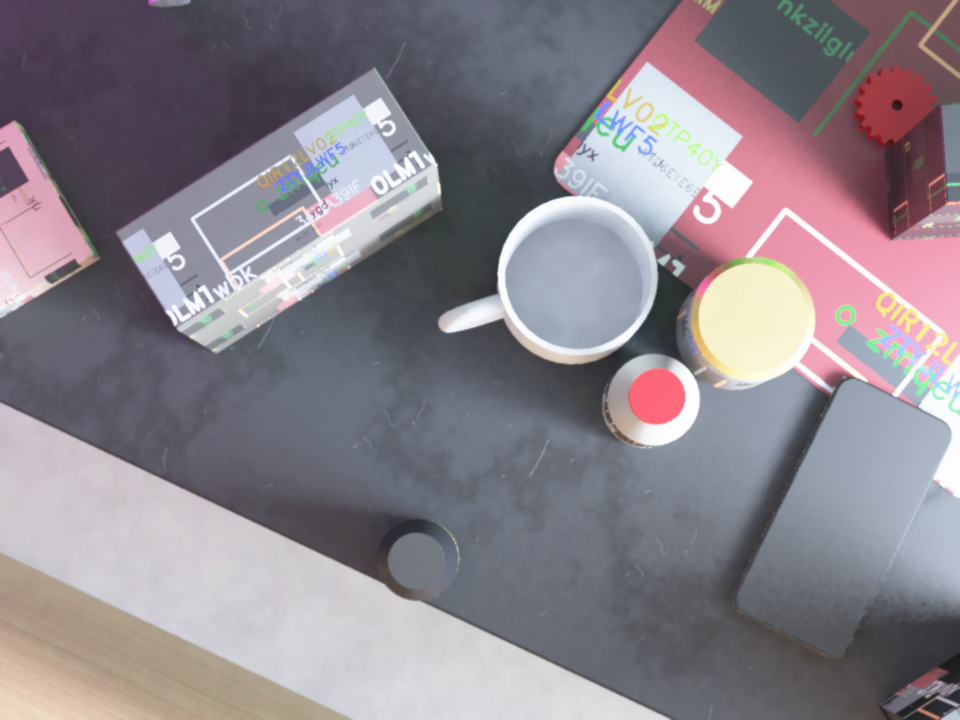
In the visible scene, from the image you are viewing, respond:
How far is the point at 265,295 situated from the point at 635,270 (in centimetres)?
23.6

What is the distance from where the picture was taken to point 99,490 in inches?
91.34

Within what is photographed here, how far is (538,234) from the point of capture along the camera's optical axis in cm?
162.7

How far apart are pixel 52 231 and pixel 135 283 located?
5.9cm

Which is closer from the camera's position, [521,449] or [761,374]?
[761,374]

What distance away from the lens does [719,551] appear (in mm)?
1624

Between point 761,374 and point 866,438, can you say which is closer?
point 761,374

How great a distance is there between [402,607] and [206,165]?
0.755 metres

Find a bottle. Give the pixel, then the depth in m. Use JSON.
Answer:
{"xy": [650, 401], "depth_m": 1.509}

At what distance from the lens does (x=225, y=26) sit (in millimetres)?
1639

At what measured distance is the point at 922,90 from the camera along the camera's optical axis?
162.1cm

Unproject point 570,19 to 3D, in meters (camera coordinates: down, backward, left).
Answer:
(-0.196, -1.640, -0.052)

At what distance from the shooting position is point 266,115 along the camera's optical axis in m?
1.637

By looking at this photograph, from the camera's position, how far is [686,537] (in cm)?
162.4

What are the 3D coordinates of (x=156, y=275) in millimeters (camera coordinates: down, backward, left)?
(-42, -1417, 161)

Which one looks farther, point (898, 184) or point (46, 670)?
point (46, 670)

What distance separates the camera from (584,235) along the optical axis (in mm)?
1627

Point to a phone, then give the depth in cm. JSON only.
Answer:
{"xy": [842, 517], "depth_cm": 161.5}

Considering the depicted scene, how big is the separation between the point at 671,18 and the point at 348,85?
0.936 ft
